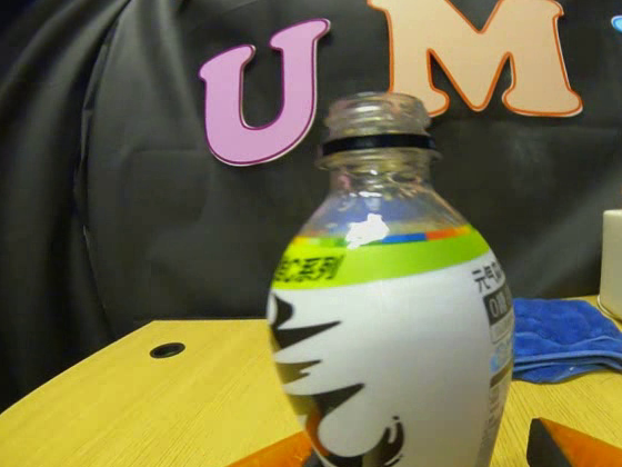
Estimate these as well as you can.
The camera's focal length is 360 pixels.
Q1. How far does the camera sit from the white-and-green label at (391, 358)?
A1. 6.5cm

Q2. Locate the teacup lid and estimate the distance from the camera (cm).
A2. teacup lid not visible

